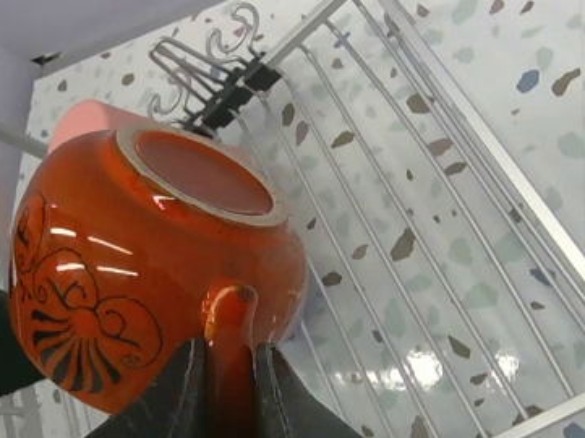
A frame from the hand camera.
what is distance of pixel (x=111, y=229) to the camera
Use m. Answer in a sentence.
It's 0.143 m away.
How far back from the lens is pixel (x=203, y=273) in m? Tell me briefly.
Somewhere near 0.145 m.
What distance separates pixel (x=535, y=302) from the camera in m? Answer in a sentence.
I'd say 0.383 m.
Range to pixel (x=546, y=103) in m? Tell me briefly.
0.416 m or so.
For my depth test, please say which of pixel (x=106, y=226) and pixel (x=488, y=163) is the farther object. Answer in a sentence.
It would be pixel (x=488, y=163).
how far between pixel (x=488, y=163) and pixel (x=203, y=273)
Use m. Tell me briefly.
Just about 0.318 m.
